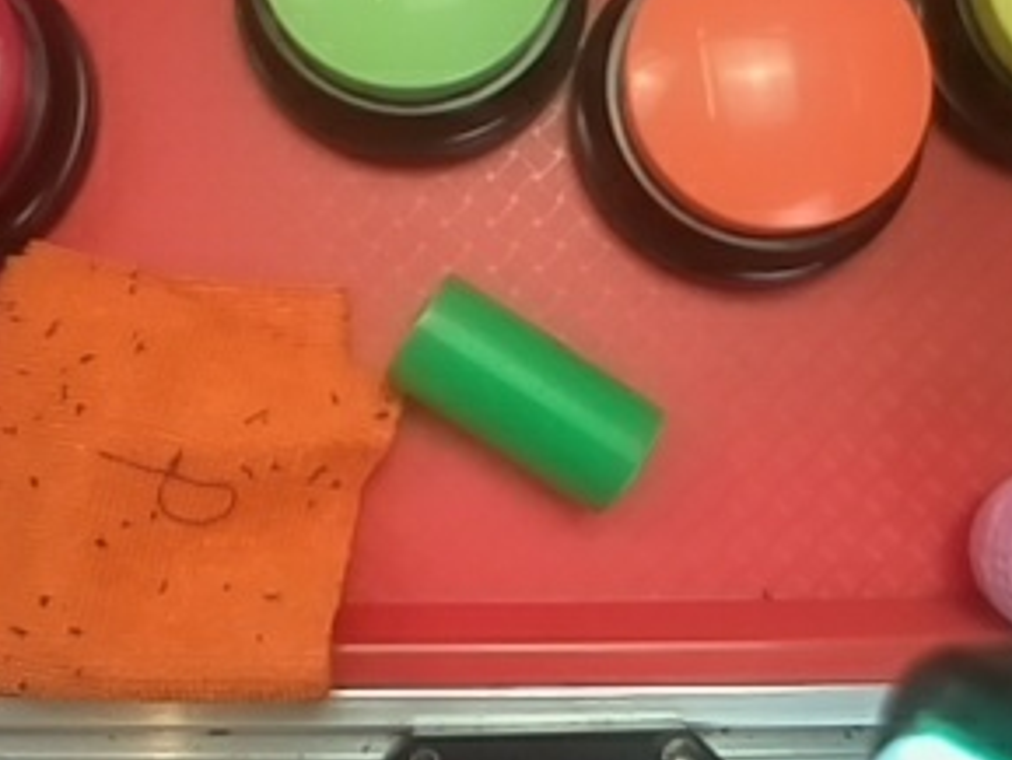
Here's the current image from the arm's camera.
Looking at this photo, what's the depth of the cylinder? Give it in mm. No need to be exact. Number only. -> 262
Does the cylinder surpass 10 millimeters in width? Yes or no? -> Yes
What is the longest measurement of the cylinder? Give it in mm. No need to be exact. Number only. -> 61
